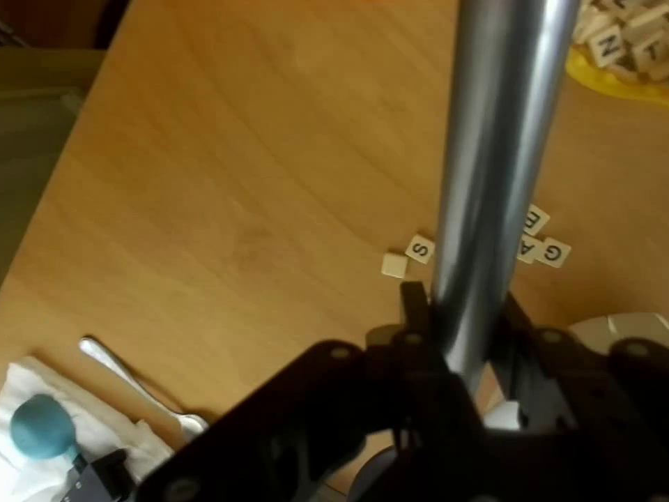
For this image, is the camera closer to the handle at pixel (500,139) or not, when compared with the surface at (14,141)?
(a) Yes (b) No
a
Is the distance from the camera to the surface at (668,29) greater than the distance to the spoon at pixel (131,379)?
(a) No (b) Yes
a
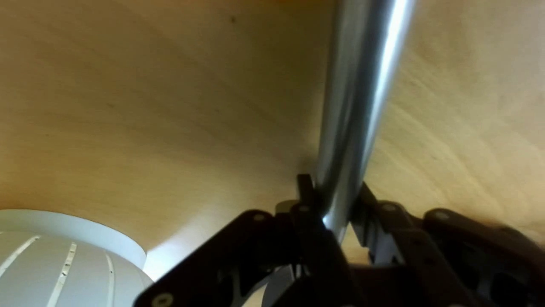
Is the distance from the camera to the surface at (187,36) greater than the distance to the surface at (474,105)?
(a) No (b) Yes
a
